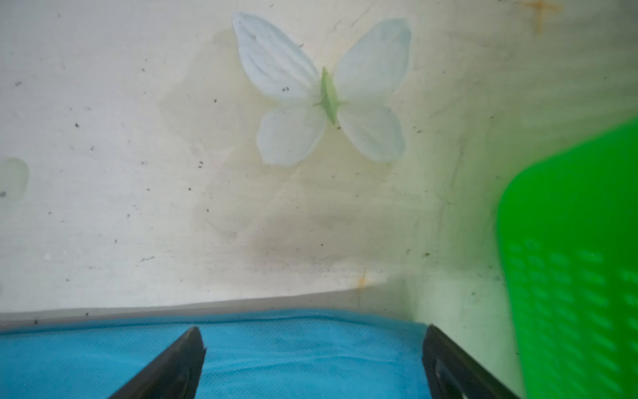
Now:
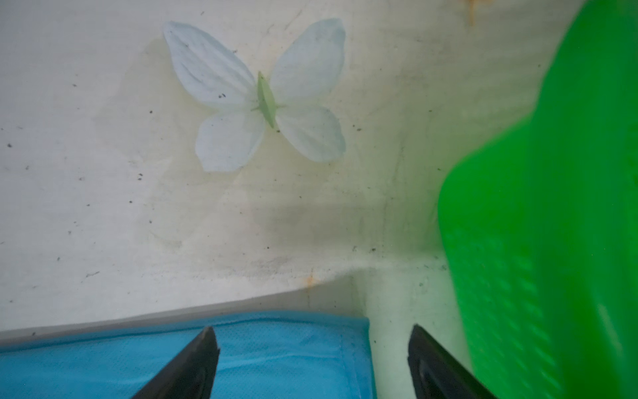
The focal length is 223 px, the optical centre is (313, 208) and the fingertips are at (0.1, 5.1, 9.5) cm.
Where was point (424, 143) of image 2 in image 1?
[484, 149]
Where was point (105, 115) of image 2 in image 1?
[171, 101]
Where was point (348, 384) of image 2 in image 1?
[402, 390]
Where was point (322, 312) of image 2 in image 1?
[375, 314]
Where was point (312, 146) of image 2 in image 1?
[372, 145]
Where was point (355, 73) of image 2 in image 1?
[419, 74]
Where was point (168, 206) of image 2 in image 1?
[226, 196]
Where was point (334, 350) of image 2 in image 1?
[393, 354]
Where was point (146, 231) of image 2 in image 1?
[203, 220]
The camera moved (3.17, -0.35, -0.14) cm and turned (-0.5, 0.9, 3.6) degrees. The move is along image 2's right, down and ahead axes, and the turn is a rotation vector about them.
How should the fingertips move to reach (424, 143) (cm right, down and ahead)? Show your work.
In image 1: (484, 149)
Lens distortion: small
Without the rotation = (484, 149) rotated by (0.5, -0.9, -3.6) degrees = (475, 137)
Parallax in x = 475 - 424 = 51 px
Pixels from centre = 475 - 313 = 162 px
Depth = (focal length * move right - pixels from centre * move ahead) / parallax = (223 * 3.17 - 162 * (-0.14)) / 51 = (706.91 - (-22.68)) / 51 = 729.59 / 51 = 14.3 cm
Right of the camera: about 7.2 cm
Down from the camera: about -3.9 cm
Offset = (right, down, depth) - fingertips = (7.2, -3.9, 14.3) - (0.1, 5.1, 9.5) = (7.1, -9.0, 4.8) cm
Between the fingers? no
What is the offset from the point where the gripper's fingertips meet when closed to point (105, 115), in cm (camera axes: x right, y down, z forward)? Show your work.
In image 1: (171, 101)
Lens distortion: small
Without the rotation = (171, 101) rotated by (0.5, -0.9, -3.6) degrees = (159, 107)
Parallax in x = 159 - 105 = 54 px
Pixels from centre = 159 - 313 = -154 px
Depth = (focal length * move right - pixels from centre * move ahead) / parallax = (223 * 3.17 - (-154) * (-0.14)) / 54 = (706.91 - 21.56) / 54 = 685.35 / 54 = 12.7 cm
Right of the camera: about -11.8 cm
Down from the camera: about -4.9 cm
Offset = (right, down, depth) - fingertips = (-11.8, -4.9, 12.7) - (0.1, 5.1, 9.5) = (-11.9, -10.0, 3.2) cm
Between the fingers? no
